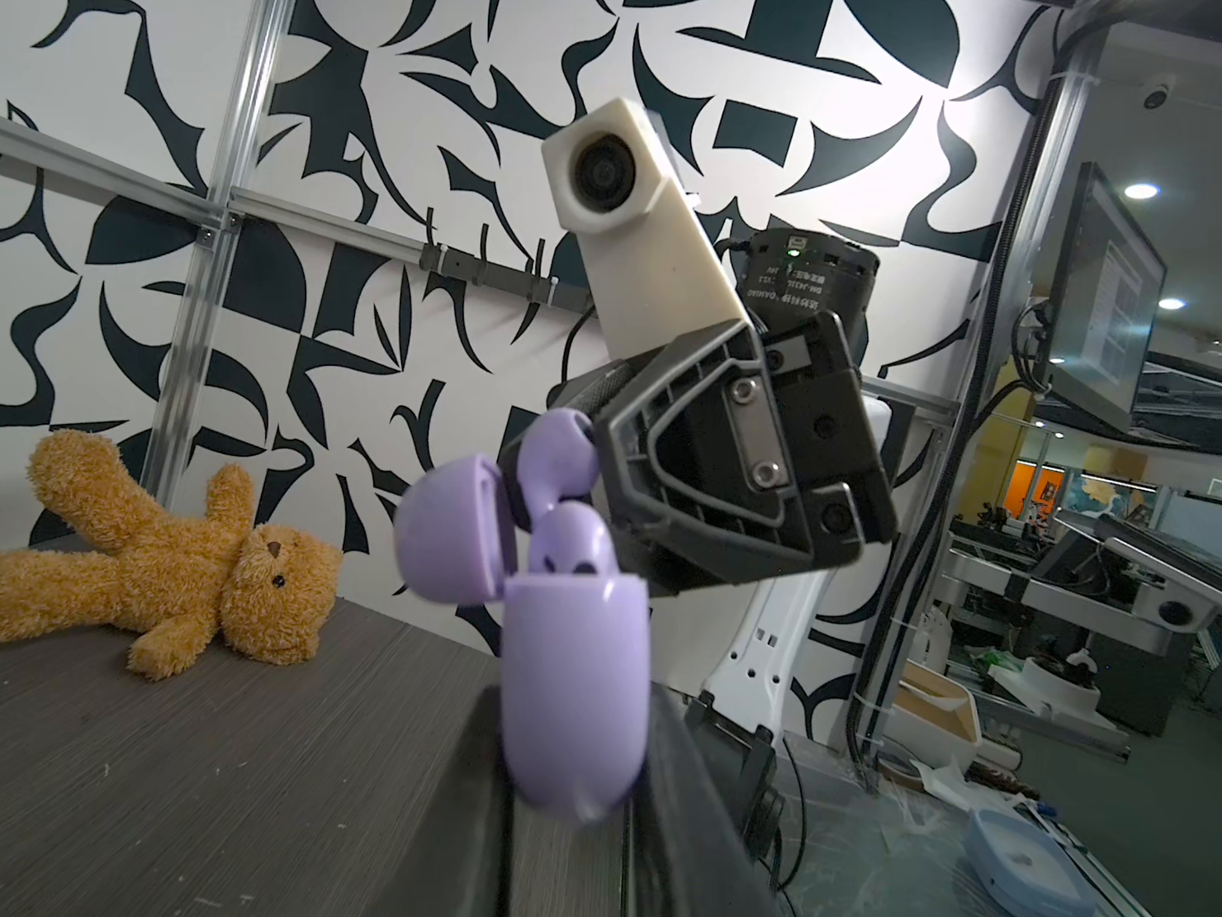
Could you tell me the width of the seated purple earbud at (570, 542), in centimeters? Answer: Approximately 1.1cm.
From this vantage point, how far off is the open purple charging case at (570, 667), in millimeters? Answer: Approximately 67mm.
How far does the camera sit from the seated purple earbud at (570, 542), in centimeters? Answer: Approximately 7.3cm.
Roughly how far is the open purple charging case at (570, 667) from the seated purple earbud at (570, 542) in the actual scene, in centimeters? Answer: Approximately 1.4cm.
